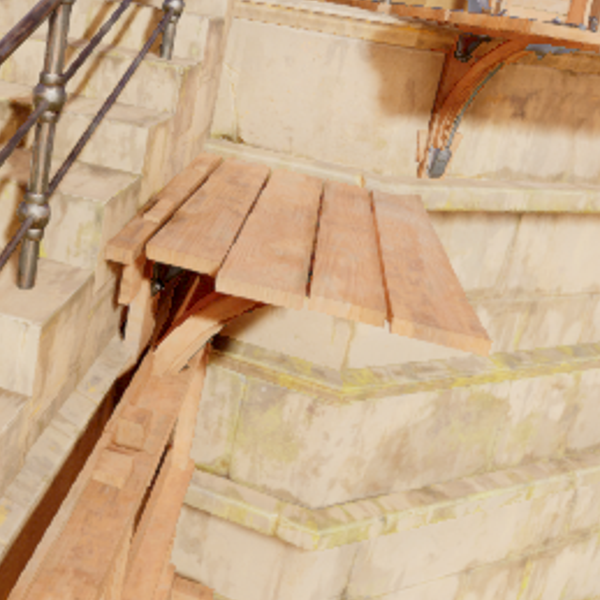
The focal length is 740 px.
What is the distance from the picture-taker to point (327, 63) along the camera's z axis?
422 centimetres

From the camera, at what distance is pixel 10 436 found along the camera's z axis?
2040 millimetres

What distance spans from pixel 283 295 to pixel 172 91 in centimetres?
122

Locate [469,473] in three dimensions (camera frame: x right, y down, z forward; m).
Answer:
(1.12, 1.15, 5.98)

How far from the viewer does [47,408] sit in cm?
239

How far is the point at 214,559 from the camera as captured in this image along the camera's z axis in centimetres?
538

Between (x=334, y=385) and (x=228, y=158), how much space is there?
1.50 meters

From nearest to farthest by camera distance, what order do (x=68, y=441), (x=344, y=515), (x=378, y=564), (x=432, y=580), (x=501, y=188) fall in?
(x=68, y=441), (x=501, y=188), (x=344, y=515), (x=378, y=564), (x=432, y=580)

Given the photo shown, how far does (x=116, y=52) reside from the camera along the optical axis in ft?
10.6

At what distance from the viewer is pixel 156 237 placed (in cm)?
273

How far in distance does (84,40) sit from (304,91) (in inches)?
53.8

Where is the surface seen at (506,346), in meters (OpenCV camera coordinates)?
(1.38, 0.25, 5.77)

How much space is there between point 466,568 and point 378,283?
4253 millimetres

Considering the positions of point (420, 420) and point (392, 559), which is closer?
point (420, 420)

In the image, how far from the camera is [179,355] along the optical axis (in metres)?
3.16

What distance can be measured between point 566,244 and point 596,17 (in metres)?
3.58

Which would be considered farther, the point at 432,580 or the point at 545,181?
the point at 432,580

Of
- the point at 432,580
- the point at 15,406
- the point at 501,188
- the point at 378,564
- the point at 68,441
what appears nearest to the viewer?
the point at 15,406

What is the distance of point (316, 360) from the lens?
486 cm

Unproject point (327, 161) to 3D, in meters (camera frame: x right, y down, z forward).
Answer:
(0.15, -0.84, 4.42)

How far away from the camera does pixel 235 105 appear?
4.38 metres

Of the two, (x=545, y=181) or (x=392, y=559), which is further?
(x=392, y=559)

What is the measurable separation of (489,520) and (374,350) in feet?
6.87
